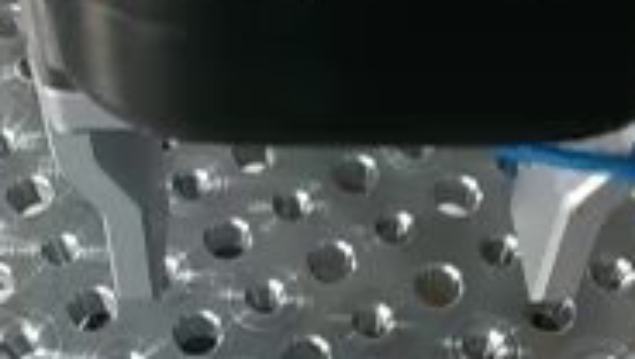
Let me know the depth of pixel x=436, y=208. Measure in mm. 201
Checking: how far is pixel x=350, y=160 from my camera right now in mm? 207
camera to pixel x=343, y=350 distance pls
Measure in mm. 185
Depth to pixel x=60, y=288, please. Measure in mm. 191
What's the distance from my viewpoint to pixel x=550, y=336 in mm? 187
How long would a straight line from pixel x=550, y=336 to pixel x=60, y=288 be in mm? 89
